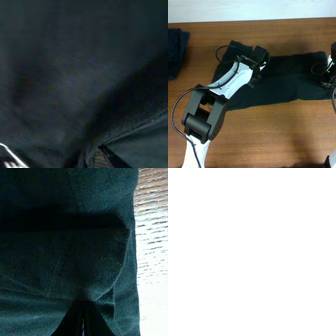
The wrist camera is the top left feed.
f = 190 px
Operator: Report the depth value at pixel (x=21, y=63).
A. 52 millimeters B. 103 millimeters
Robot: B.
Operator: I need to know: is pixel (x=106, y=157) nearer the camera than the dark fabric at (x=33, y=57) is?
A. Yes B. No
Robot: A.
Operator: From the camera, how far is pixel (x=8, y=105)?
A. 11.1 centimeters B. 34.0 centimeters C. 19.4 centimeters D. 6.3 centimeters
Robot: A.
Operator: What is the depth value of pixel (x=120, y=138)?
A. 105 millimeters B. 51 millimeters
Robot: A.
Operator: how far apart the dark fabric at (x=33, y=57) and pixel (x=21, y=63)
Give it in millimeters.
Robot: 8 millimeters
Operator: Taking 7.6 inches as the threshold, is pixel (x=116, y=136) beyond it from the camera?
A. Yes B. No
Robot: B.
